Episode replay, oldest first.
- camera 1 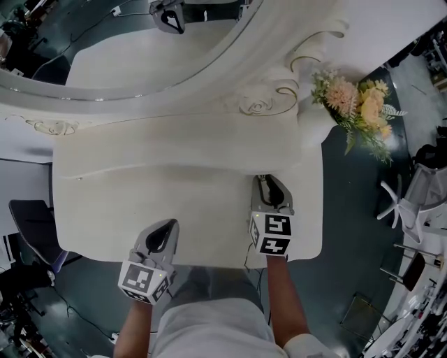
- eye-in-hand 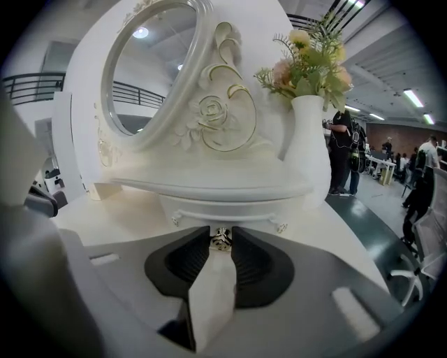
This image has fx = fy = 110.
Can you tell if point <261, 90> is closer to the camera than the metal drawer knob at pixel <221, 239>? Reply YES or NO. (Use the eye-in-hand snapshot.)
NO
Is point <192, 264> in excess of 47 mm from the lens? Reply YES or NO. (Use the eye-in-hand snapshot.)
YES
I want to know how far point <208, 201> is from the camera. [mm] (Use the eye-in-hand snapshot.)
It's about 107 mm away.
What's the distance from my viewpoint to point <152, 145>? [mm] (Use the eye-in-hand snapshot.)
Its depth is about 243 mm.
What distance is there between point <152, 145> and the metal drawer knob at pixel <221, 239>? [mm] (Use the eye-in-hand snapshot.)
I'd say 273 mm.
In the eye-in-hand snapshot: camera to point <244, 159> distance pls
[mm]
Estimated at 199 mm.
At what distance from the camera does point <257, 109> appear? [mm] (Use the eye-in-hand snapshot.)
The camera is 178 mm from point <257, 109>.
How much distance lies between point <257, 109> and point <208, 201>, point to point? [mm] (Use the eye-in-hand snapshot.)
About 188 mm, straight-line.
